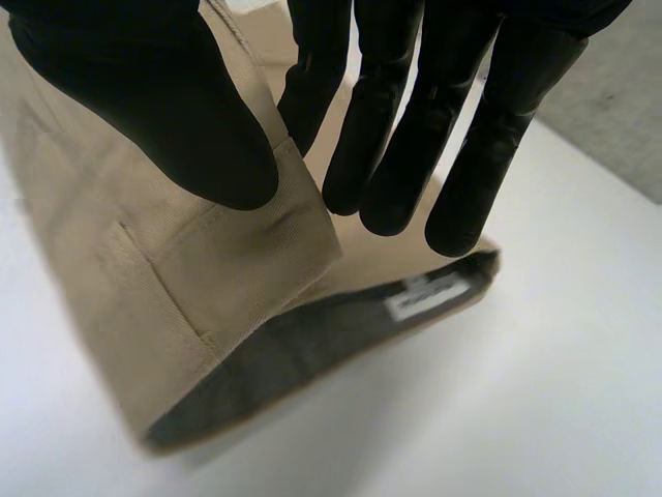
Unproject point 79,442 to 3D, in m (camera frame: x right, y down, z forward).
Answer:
(-0.107, 0.085, 0.175)

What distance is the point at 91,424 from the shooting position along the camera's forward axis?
18.0 centimetres

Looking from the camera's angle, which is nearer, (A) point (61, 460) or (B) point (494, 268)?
(A) point (61, 460)

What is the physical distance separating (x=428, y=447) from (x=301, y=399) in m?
0.070

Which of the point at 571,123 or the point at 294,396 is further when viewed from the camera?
the point at 571,123

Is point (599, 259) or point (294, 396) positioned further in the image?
point (599, 259)

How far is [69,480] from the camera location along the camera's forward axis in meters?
0.166

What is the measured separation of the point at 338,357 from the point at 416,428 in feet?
0.178

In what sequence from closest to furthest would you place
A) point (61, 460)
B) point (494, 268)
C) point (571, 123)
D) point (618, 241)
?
point (61, 460) → point (494, 268) → point (618, 241) → point (571, 123)

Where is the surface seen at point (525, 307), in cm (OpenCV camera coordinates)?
(14.8, 4.6, 30.2)

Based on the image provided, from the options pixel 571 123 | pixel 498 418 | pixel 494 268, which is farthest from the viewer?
pixel 571 123

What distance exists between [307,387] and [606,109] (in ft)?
2.023

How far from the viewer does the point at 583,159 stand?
590mm

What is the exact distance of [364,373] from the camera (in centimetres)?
22.6

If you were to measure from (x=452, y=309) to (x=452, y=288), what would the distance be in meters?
0.019

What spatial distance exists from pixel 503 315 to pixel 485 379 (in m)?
0.059

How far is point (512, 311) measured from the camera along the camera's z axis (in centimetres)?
29.4

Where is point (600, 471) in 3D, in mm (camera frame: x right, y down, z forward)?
(156, 130, 231)

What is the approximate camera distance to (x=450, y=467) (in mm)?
205

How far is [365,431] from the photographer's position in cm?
20.4

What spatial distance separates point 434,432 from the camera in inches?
8.47

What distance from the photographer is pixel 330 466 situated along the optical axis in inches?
7.39

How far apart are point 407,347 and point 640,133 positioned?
0.547 m
